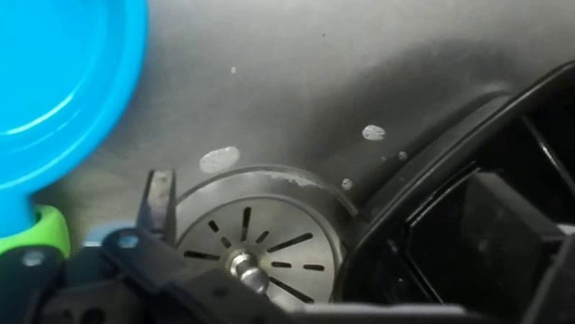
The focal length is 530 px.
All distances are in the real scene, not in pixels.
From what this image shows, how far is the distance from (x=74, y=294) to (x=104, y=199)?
10.1 centimetres

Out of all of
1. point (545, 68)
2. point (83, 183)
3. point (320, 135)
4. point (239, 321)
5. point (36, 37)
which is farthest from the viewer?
point (545, 68)

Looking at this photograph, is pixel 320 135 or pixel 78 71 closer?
pixel 78 71

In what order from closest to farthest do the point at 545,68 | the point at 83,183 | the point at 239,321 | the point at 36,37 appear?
the point at 239,321 < the point at 36,37 < the point at 83,183 < the point at 545,68

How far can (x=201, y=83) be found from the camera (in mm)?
202

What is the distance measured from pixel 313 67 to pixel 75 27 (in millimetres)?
93

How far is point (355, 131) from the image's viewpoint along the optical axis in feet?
0.75

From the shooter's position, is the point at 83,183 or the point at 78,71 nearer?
the point at 78,71

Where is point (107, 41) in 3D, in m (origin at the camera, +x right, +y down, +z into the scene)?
(-0.059, -0.039, 0.166)

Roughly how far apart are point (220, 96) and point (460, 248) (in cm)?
13.1

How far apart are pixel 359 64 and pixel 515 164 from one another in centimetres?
8.6

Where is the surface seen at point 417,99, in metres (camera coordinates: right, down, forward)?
(0.055, -0.027, 0.234)

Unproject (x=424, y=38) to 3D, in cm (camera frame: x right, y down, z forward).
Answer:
(5.6, -5.2, 22.6)

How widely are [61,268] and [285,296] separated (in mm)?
147

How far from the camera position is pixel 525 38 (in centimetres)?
24.2

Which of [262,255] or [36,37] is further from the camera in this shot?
[262,255]

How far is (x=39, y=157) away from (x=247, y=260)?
0.10 metres

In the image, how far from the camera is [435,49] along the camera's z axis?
0.753ft

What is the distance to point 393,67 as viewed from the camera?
226mm

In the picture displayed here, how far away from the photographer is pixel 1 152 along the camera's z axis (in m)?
0.17

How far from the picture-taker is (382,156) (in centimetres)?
23.7

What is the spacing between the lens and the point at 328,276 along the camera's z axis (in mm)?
244

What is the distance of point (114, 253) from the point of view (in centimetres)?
10.8
